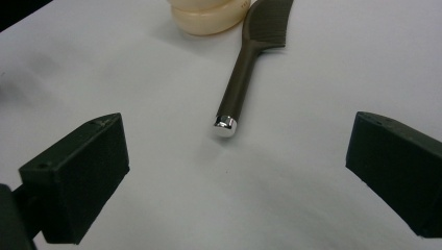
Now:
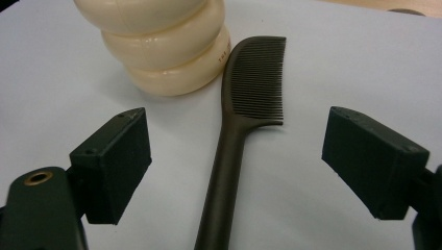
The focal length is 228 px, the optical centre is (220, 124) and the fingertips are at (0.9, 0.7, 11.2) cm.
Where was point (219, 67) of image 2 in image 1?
[242, 13]
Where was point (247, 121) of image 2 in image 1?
[259, 44]
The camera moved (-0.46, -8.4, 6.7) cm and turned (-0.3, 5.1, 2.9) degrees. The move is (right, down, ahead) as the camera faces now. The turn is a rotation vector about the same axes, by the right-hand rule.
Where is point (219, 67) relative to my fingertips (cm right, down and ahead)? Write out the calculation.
In image 1: (242, 13)
Lens distortion: small
Without the rotation = (242, 13) rotated by (0.3, -5.1, -2.9) degrees = (216, 11)
Disparity in y = 11 - 67 = -56 px
Pixels from centre = 11 - 124 = -113 px
Depth = (focal length * move down - pixels from centre * move ahead) / disparity = (228 * (-8.4) - (-113) * 6.7) / (-56) = (-1915.2 - (-757.1)) / (-56) = -1158.1 / (-56) = 20.7 cm
Right of the camera = (x - centre x) * depth / focal length = (219 - 220) * 20.7 / 228 = -0.1 cm
Down from the camera = (y - centre y) * depth / focal length = (67 - 124) * 20.7 / 228 = -5.2 cm
From the fingertips = (right, down, depth) - fingertips = (-0.1, -5.2, 20.7) - (0.9, 0.7, 11.2) = (-1.0, -5.9, 9.5) cm
Would the fingertips close on that exact spot? no
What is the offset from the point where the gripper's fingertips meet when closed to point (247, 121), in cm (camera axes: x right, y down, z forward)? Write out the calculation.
In image 1: (259, 44)
Lens distortion: small
Without the rotation = (259, 44) rotated by (0.3, -5.1, -2.9) degrees = (234, 42)
Disparity in y = 42 - 121 = -79 px
Pixels from centre = 42 - 124 = -82 px
Depth = (focal length * move down - pixels from centre * move ahead) / disparity = (228 * (-8.4) - (-82) * 6.7) / (-79) = (-1915.2 - (-549.4)) / (-79) = -1365.8 / (-79) = 17.3 cm
Right of the camera = (x - centre x) * depth / focal length = (247 - 220) * 17.3 / 228 = 2.0 cm
Down from the camera = (y - centre y) * depth / focal length = (121 - 124) * 17.3 / 228 = -0.2 cm
From the fingertips = (right, down, depth) - fingertips = (2.0, -0.2, 17.3) - (0.9, 0.7, 11.2) = (1.1, -0.9, 6.1) cm
Would the fingertips close on that exact spot? no
